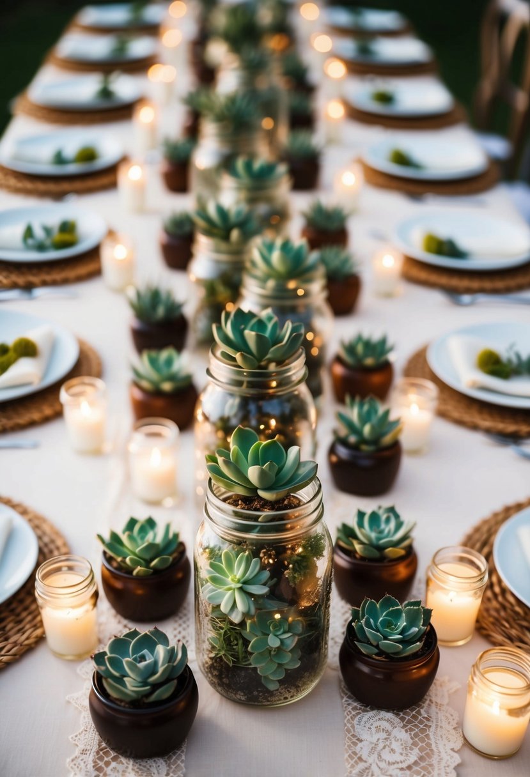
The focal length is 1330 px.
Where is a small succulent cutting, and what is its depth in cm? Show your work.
Pixel: (259, 467)
Edges: (206, 459), (314, 475)
Size in pixels = sqrt((314 - 206)^2 + (475 - 459)^2) = 109 px
Physical size: about 8.3 cm
Depth = focal length * physical size / size in pixels = 1330 * 8.3 / 109 = 101.3 cm
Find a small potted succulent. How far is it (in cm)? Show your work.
Pixel: (143, 694)
Edges: (140, 632), (144, 758)
Size in pixels = sqrt((144 - 140)^2 + (758 - 632)^2) = 126 px
Physical size: about 9.3 cm
Depth = focal length * physical size / size in pixels = 1330 * 9.3 / 126 = 98.2 cm
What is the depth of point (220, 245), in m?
1.52
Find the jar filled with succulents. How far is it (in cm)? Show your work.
Pixel: (262, 574)
Edges: (250, 429), (264, 704)
Size in pixels = sqrt((264 - 250)^2 + (704 - 429)^2) = 275 px
Physical size: about 21.0 cm
Depth = focal length * physical size / size in pixels = 1330 * 21.0 / 275 = 101.6 cm
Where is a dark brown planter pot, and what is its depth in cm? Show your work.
Pixel: (145, 719)
Edges: (94, 724), (195, 714)
Size in pixels = sqrt((195 - 94)^2 + (724 - 714)^2) = 101 px
Physical size: about 7.5 cm
Depth = focal length * physical size / size in pixels = 1330 * 7.5 / 101 = 98.8 cm
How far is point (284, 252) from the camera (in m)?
1.36
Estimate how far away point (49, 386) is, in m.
1.45
